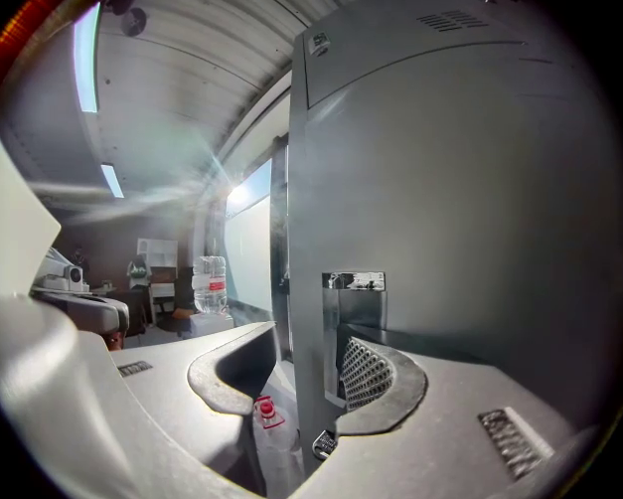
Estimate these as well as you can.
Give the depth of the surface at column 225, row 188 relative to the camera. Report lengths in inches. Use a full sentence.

The z-distance from the camera to the surface at column 225, row 188 is 90.3 inches.

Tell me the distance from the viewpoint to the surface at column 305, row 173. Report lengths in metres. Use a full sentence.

The distance between the lens and the surface at column 305, row 173 is 0.128 metres.

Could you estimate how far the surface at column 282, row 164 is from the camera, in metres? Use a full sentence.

The surface at column 282, row 164 lies at roughly 1.351 metres from the camera.

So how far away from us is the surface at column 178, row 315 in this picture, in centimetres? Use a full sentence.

From where the picture was taken, the surface at column 178, row 315 is about 160.9 centimetres away.

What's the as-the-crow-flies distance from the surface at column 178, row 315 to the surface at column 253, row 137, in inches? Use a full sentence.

The real-world distance between the surface at column 178, row 315 and the surface at column 253, row 137 is approximately 99.1 inches.

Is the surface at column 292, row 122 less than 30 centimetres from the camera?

Yes.

